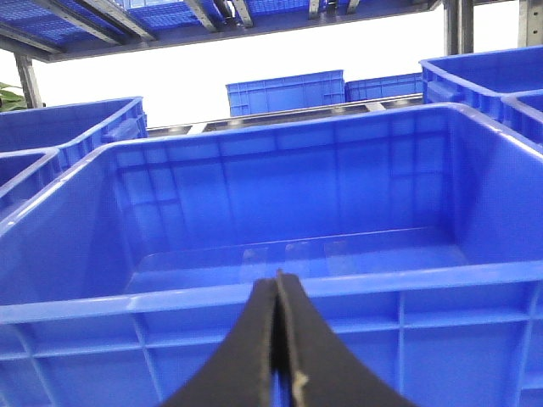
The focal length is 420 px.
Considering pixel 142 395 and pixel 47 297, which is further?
pixel 47 297

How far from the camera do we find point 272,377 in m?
0.075

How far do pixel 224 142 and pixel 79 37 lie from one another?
1.903 metres

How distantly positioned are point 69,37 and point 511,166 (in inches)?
85.05

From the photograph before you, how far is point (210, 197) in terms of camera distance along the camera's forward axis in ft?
1.743

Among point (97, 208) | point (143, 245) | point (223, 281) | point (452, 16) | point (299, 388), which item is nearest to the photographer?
point (299, 388)

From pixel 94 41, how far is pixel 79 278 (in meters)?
1.999

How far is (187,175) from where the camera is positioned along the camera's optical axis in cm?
51.9

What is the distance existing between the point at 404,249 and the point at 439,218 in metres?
0.067

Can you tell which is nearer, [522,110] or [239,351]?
[239,351]

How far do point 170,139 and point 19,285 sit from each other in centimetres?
23.7

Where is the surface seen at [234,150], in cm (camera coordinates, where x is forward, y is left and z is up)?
(50.4, 4.1, 5.2)

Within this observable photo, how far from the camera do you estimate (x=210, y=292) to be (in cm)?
21.9

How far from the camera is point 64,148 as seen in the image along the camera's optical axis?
1.720 ft

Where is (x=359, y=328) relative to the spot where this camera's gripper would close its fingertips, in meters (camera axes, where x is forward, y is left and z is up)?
(0.100, -0.044, -0.038)

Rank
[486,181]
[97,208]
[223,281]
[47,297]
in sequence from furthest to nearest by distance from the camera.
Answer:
1. [223,281]
2. [97,208]
3. [486,181]
4. [47,297]

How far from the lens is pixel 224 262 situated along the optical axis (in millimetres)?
532

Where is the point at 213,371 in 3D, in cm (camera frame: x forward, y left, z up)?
(7.1, 0.9, -3.0)

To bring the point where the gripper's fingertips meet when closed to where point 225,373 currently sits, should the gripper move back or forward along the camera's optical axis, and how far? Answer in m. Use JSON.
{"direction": "back", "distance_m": 0.046}

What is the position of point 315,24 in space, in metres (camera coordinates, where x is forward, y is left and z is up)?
(2.034, -0.224, 0.822)

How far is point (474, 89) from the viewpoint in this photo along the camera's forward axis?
1.779 feet

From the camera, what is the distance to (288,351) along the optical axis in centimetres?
8.1

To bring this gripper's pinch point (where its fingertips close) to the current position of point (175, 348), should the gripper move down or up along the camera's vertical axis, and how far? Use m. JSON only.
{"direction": "down", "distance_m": 0.053}

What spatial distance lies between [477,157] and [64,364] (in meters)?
0.395

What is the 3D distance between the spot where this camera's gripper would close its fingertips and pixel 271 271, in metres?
0.391

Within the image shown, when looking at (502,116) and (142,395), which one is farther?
(502,116)

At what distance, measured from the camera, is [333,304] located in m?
0.214
